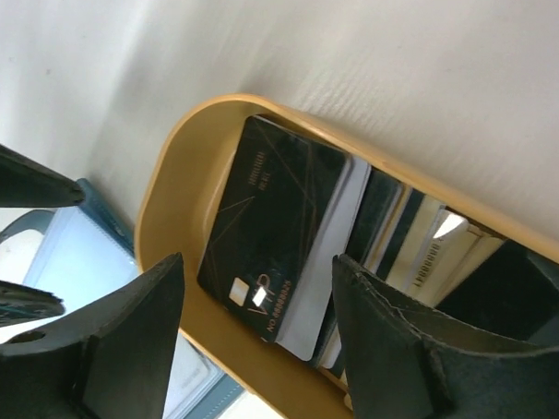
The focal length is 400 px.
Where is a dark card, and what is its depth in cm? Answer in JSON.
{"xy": [286, 175], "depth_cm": 16.3}
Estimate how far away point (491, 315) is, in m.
0.132
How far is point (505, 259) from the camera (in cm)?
12.8
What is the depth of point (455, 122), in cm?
15.0
